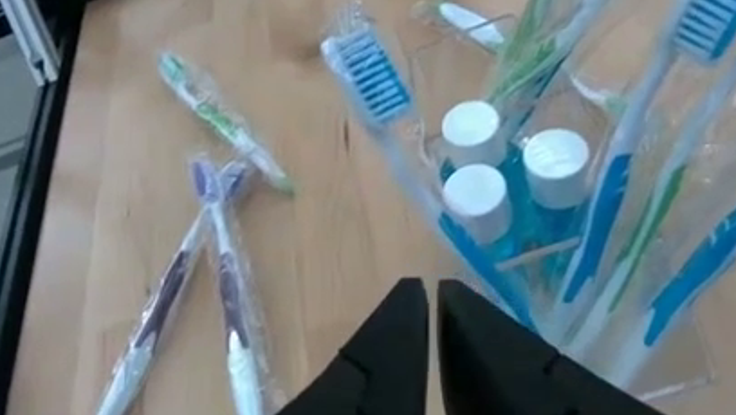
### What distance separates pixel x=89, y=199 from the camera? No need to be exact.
41 centimetres

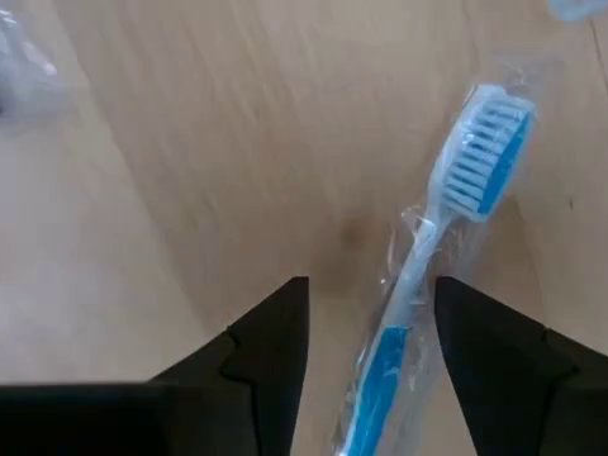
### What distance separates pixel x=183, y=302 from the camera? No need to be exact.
12 centimetres

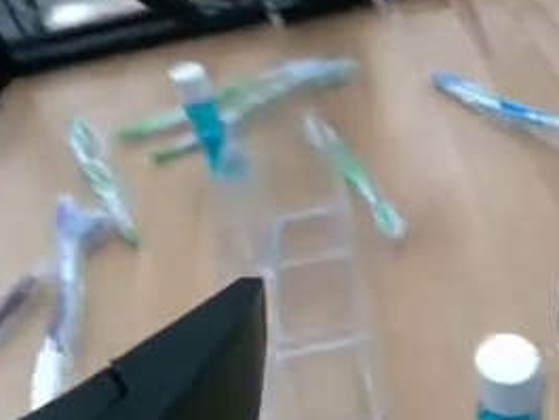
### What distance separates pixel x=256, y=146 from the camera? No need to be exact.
55 centimetres

